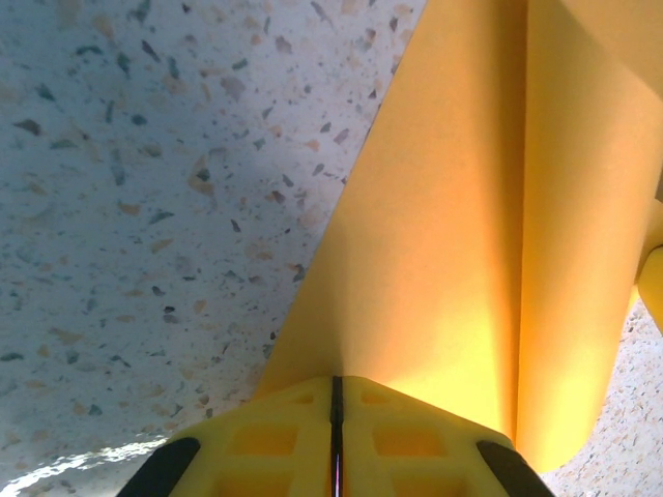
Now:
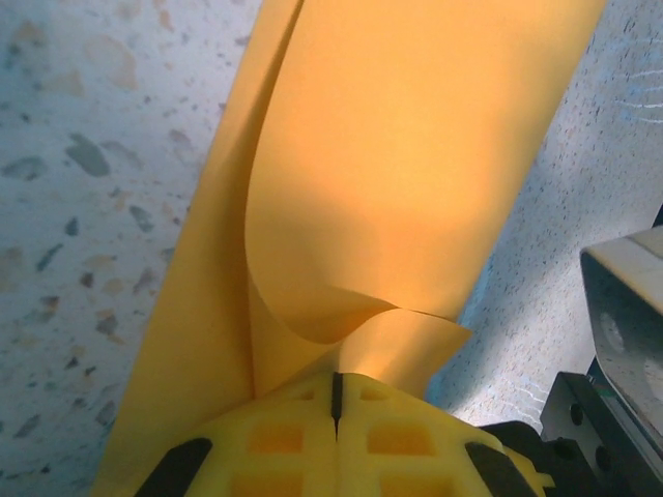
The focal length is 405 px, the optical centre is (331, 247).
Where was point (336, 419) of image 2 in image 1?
on the gripper
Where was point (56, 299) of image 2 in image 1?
[374, 33]
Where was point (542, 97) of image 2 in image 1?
out of view
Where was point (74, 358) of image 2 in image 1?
[374, 90]
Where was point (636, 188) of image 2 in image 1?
out of view
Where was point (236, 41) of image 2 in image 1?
out of view
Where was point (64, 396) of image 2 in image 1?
[364, 121]
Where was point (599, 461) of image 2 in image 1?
out of view
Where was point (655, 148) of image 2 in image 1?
out of view
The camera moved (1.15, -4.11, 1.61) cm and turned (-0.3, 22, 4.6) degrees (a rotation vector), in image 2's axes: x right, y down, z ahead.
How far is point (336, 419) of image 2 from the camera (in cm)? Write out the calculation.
Match in image 1: it moves with the camera, so can't triangulate
Estimated depth ~ 6.9 cm
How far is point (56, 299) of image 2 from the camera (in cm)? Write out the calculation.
Match in image 1: (374, 33)
Lens distortion: small
With the camera's turn undone = (374, 33) rotated by (0.3, -22, -4.6) degrees = (197, 25)
Shift in y = 25 - 299 = -274 px
Pixels from centre = 25 - 247 = -222 px
Depth = (focal length * move down - pixels from centre * move ahead) / shift = (405 * (-4.11) - (-222) * 1.61) / (-274) = (-1664.55 - (-357.42)) / (-274) = -1307.13 / (-274) = 4.8 cm
